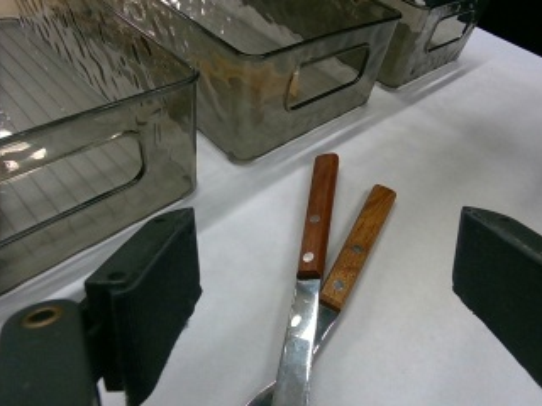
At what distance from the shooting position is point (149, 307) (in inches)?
2.89

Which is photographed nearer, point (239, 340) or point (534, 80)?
point (239, 340)

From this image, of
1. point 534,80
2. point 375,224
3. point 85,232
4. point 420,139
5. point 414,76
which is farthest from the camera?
point 534,80

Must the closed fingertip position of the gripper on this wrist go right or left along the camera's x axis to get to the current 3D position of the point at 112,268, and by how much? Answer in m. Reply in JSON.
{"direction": "left", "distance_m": 0.048}

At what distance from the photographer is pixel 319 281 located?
182 millimetres

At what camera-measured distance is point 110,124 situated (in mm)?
151

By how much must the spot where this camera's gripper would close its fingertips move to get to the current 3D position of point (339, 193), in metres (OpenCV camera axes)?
(0.027, -0.014, 0.128)

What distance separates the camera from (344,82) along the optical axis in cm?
33.2

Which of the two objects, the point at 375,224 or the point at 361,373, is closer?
the point at 361,373

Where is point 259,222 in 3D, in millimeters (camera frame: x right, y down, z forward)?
(-6, 11, 216)

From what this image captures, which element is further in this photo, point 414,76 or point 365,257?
point 414,76

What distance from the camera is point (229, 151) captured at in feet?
0.80

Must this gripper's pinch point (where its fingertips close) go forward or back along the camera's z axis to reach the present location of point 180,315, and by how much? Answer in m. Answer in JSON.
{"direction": "back", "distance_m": 0.024}

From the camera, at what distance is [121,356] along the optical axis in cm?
6.9

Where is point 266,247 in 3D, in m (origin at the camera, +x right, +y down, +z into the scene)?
(-0.002, 0.025, 0.205)

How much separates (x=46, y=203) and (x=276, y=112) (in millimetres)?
138

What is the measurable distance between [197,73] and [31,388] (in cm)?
14.6

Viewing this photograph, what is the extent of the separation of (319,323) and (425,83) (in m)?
0.29

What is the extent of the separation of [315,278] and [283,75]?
11.6cm

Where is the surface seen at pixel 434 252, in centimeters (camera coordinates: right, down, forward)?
(9.9, 3.0, 21.6)

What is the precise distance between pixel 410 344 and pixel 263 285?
7.9 centimetres

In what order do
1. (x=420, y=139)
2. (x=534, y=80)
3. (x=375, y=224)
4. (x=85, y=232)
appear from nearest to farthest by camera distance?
(x=85, y=232)
(x=375, y=224)
(x=420, y=139)
(x=534, y=80)

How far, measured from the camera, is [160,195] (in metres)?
0.20

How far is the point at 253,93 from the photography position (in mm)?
206

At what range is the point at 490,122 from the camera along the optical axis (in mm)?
330

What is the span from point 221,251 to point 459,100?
0.29 metres

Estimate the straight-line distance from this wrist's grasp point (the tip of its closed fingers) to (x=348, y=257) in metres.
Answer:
0.09
